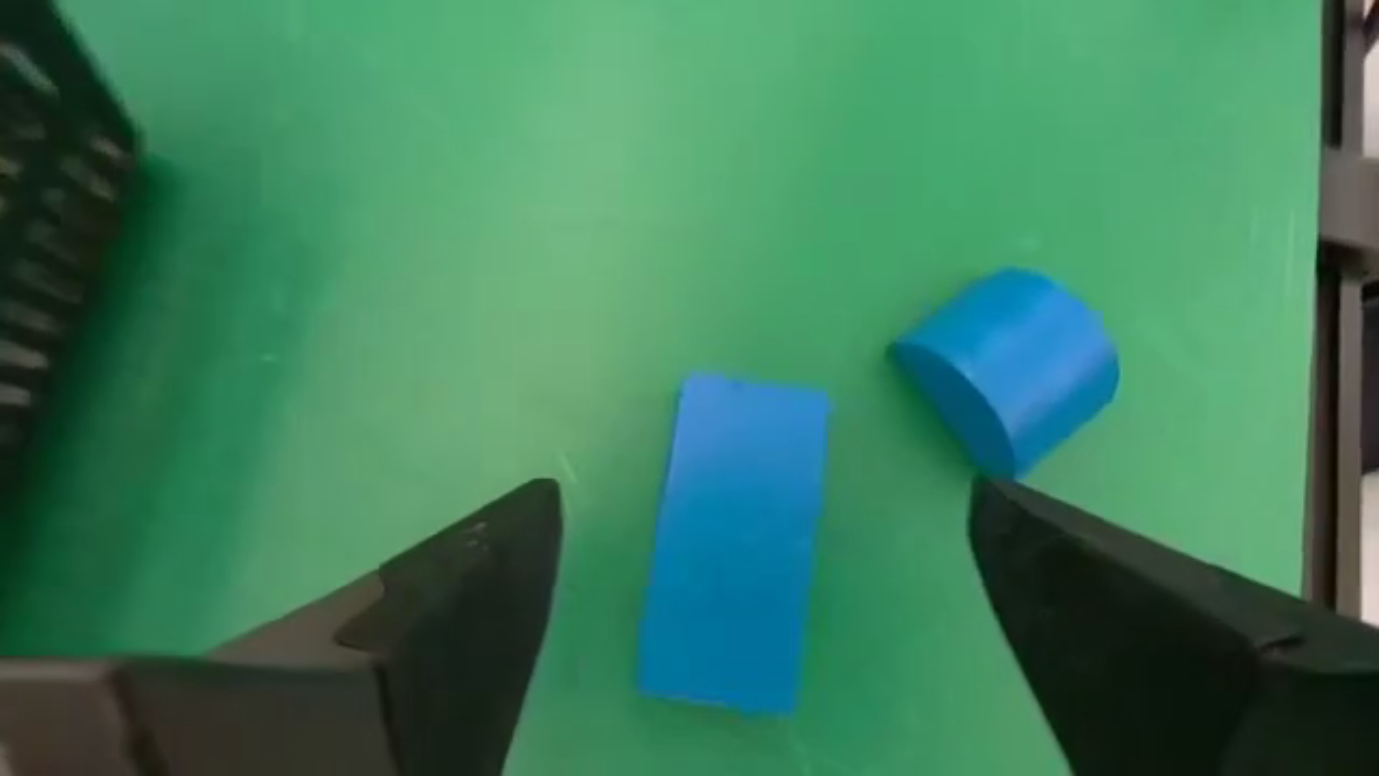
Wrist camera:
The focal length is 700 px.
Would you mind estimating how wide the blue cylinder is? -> ~3.4cm
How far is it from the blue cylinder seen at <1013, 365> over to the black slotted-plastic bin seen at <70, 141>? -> ~17.7cm
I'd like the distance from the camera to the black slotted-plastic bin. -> ~12.4cm
